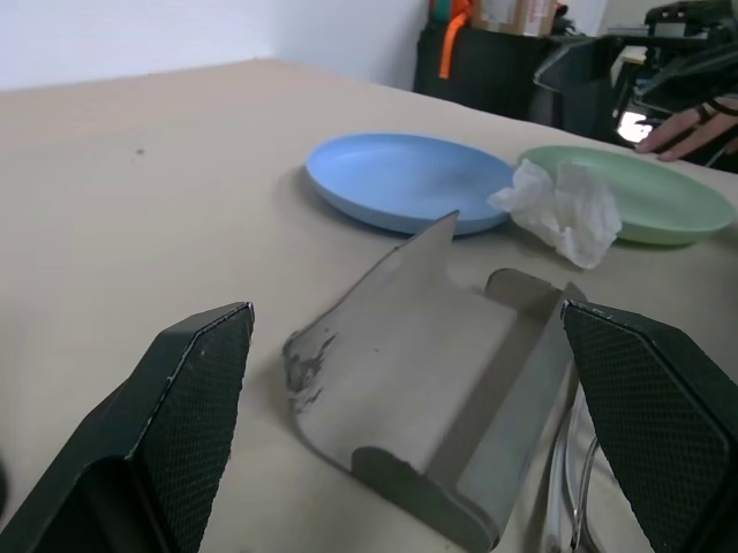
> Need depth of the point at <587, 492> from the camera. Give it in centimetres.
Roughly 15.4 centimetres.
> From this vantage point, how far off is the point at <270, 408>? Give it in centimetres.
The camera is 17.6 centimetres from the point at <270, 408>.
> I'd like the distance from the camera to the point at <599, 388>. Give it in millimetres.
It's about 88 millimetres away.
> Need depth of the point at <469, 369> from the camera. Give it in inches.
It's 8.2 inches away.
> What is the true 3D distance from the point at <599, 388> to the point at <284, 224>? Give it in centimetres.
That's roughly 25.4 centimetres.
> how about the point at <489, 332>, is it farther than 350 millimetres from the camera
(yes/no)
No
